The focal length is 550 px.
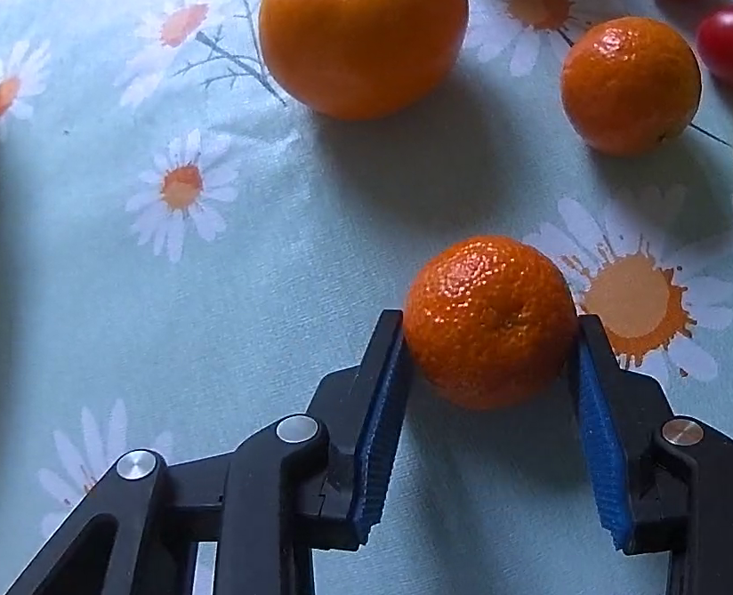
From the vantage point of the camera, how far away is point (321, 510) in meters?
0.075

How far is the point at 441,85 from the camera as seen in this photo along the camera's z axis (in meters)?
0.153

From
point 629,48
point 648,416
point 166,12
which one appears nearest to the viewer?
point 648,416

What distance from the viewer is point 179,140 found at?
6.54 inches

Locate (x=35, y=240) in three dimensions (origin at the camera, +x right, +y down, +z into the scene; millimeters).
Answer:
(-118, -13, 168)

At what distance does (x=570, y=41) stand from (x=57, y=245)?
18.3 centimetres

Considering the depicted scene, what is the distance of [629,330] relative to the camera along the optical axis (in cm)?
12.3

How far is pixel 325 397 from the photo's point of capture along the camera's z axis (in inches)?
3.89

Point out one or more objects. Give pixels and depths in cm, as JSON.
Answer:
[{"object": "small bumpy orange mandarin", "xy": [490, 319], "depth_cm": 10.0}]

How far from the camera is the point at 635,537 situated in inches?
2.58

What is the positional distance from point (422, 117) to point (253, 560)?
0.416ft

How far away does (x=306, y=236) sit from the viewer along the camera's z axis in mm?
147

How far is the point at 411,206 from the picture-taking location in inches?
5.66

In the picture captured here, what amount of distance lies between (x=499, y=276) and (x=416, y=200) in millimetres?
49

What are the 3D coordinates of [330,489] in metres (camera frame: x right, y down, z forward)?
(-0.006, 0.029, 0.079)

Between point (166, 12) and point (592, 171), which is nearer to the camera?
point (592, 171)

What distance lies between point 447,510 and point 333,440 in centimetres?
4.9

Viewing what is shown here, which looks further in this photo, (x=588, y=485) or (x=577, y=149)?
(x=577, y=149)
